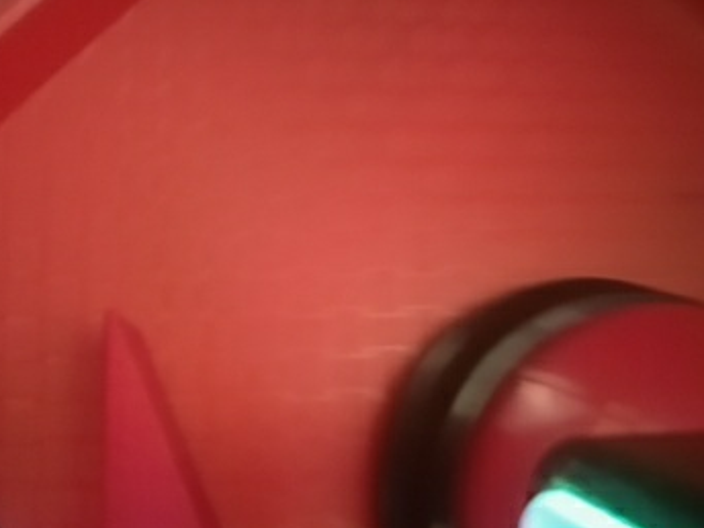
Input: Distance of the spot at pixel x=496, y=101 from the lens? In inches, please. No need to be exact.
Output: 6 inches
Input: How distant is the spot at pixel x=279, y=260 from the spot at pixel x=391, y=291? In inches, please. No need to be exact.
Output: 1 inch
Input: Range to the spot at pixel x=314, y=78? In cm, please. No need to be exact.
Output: 15 centimeters
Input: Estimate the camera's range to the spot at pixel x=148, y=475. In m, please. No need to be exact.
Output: 0.11 meters
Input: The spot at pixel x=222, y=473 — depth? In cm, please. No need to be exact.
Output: 13 centimeters
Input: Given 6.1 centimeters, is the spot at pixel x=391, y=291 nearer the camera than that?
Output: No
